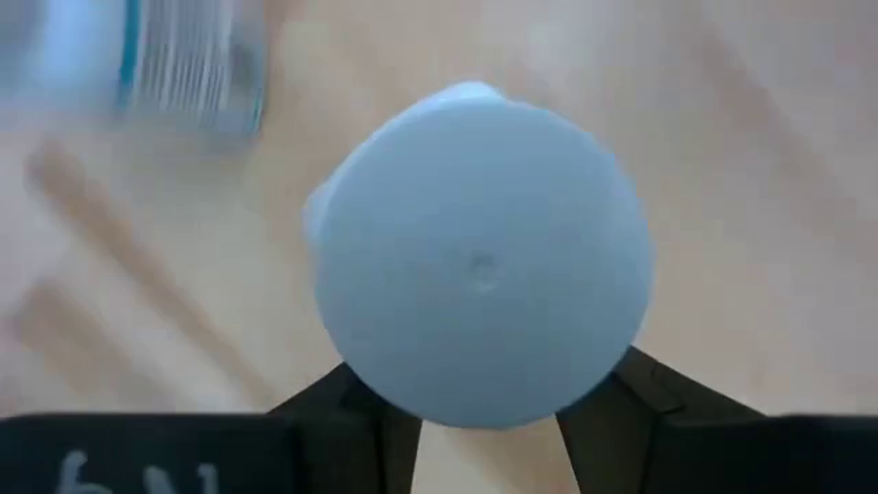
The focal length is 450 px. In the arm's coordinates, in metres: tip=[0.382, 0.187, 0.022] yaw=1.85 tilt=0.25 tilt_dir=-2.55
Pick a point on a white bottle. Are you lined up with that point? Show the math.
White bottle: pixel (479, 261)
Going straight down, the gripper lands at: (493, 328)
Offset right in the image ≈ -0.003 m
Offset up in the image ≈ 0.024 m
Image right, in the arm's axes = (cos(yaw), sin(yaw)) = (cos(1.85), sin(1.85)) = (-0.276, 0.961)
Image up, in the arm's axes = (-sin(yaw), cos(yaw)) = (-0.961, -0.276)
Move = offset right * image right + offset up * image up = -0.003 * (-0.276, 0.961) + 0.024 * (-0.961, -0.276) = (-0.022, -0.010) m
Target = tip + move = (0.382, 0.187) + (-0.022, -0.010) = (0.360, 0.177) m
Distance to move = sqrt((-0.022)^2 + (-0.010)^2) = 0.024 m
Lined up (within 0.02 m)? 0.024 >= 0.02, so no
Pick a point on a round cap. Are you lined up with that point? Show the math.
Round cap: pixel (398, 371)
Going straight down, the gripper lands at: (493, 328)
Offset right in the image ≈ -0.013 m
Offset up in the image ≈ 0.008 m (measured parallel to the ground, though from here the point appears below the landing spot)
Image right, in the arm's axes = (cos(yaw), sin(yaw)) = (cos(1.85), sin(1.85)) = (-0.276, 0.961)
Image up, in the arm's axes = (-sin(yaw), cos(yaw)) = (-0.961, -0.276)
Move = offset right * image right + offset up * image up = -0.013 * (-0.276, 0.961) + 0.008 * (-0.961, -0.276) = (-0.004, -0.015) m
Target = tip + move = (0.382, 0.187) + (-0.004, -0.015) = (0.378, 0.172) m
Distance to move = sqrt((-0.004)^2 + (-0.015)^2) = 0.016 m
Lined up (within 0.02 m)? 0.016 < 0.02, so yes
